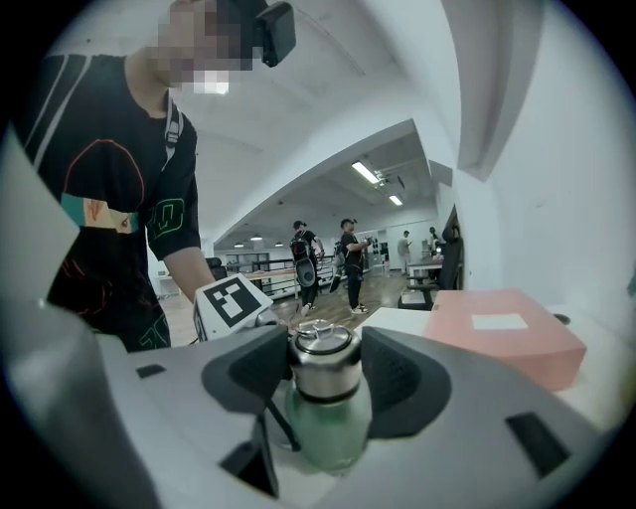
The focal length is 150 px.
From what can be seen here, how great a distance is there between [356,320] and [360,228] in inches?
144.61

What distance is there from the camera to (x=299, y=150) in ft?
6.608

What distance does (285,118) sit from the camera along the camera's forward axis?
2.065 m

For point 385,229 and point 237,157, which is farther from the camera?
point 385,229

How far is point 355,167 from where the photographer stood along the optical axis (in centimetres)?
303.2

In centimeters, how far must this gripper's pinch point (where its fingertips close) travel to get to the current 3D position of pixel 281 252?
504.7

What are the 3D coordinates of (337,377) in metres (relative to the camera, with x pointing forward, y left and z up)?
(0.077, -0.009, -0.076)

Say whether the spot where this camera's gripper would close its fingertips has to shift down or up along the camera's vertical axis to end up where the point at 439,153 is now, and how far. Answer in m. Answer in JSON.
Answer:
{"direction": "up", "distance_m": 0.796}

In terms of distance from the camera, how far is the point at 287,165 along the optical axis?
2226 mm

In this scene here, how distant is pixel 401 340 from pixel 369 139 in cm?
185.5

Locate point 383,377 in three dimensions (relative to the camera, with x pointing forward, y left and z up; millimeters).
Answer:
(66, -33, -69)

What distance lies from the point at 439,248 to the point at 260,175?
12.397ft

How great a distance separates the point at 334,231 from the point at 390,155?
9.524 ft

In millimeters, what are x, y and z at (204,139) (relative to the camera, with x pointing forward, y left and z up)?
(2026, 2301, 2195)

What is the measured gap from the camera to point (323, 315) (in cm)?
237.9

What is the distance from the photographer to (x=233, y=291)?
159 millimetres

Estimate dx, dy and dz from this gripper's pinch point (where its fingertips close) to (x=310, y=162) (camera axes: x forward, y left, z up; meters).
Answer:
(1.778, 0.169, 1.304)

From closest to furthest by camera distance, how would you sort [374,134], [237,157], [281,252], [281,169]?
[374,134] → [281,169] → [237,157] → [281,252]

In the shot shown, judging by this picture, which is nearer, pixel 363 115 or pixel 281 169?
pixel 363 115

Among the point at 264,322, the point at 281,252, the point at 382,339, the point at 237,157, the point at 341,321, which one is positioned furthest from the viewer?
the point at 281,252

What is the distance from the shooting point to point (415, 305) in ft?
3.824

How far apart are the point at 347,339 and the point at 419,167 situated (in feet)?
13.919

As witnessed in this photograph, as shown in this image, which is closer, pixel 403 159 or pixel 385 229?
pixel 403 159

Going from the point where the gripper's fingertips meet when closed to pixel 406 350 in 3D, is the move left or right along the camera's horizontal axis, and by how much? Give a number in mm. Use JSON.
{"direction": "right", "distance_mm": 45}

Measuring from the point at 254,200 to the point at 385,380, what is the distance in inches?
141.52

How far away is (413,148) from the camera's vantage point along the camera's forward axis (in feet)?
8.120

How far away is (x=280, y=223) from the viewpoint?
508.3 centimetres
